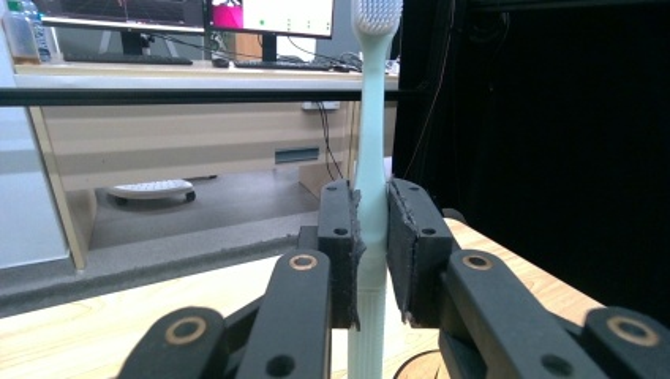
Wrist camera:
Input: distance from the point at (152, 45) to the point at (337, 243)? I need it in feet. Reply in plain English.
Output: Somewhere around 6.3 ft.
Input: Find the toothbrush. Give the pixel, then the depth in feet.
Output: (372, 180), 0.3 ft
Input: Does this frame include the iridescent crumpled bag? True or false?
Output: false
